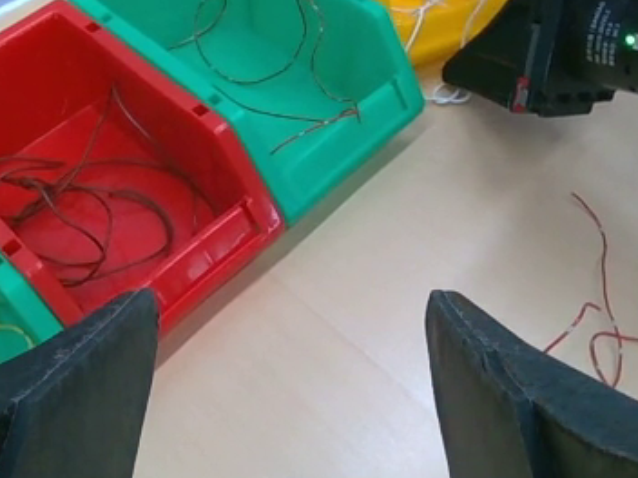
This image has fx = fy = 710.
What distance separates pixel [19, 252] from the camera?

31 centimetres

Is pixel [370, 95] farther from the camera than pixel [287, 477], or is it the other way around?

pixel [370, 95]

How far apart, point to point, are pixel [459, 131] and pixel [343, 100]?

8 centimetres

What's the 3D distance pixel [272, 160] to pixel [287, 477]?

16 centimetres

